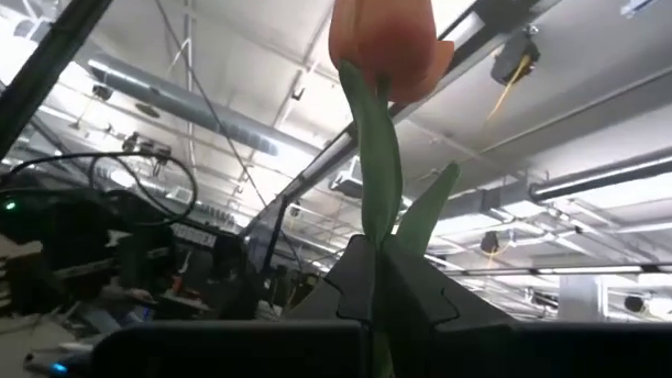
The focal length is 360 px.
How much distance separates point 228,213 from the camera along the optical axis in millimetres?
5555

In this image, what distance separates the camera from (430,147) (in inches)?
147.18

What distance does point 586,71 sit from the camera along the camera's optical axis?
243.1 centimetres

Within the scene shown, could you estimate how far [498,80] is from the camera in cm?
226.6

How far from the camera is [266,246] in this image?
104.5cm

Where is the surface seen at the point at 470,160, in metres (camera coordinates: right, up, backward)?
(1.423, 0.297, -3.754)

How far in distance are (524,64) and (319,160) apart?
5.288 feet

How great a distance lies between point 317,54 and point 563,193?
2.600 m

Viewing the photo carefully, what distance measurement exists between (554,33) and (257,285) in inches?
99.40

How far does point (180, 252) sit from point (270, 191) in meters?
4.916

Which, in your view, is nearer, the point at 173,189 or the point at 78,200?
the point at 78,200

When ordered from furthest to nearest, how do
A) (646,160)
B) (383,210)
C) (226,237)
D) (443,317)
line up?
(646,160)
(226,237)
(383,210)
(443,317)

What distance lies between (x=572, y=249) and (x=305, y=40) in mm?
4106

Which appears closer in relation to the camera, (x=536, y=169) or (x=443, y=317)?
(x=443, y=317)

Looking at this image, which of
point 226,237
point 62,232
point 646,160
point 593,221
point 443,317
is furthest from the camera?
point 593,221

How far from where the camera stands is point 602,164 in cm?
314.8

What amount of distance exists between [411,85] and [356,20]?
30 mm

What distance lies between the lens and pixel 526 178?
359.5 cm

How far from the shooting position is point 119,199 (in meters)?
0.450

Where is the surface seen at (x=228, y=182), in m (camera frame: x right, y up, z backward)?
(-1.664, 0.093, -5.515)

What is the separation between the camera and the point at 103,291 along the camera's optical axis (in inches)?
15.48

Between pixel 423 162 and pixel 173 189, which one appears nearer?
pixel 423 162

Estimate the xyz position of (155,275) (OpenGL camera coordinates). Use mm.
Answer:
(-210, -100, -415)
